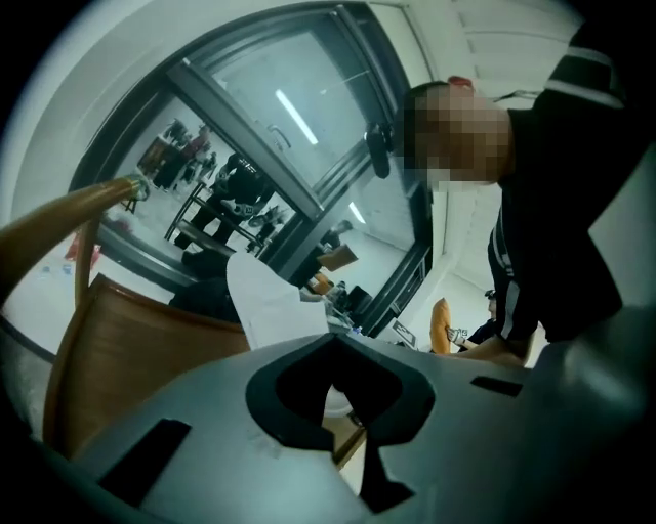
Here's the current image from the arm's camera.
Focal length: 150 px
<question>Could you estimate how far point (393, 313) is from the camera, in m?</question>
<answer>Its depth is about 2.67 m.</answer>
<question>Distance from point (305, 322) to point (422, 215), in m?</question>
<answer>I'd say 2.04 m.</answer>
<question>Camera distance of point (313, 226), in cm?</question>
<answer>It's 74 cm away.</answer>
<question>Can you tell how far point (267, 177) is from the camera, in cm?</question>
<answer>Estimated at 55 cm.</answer>
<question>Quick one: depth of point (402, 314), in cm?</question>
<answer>Maybe 262 cm.</answer>
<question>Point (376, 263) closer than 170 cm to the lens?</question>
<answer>No.</answer>
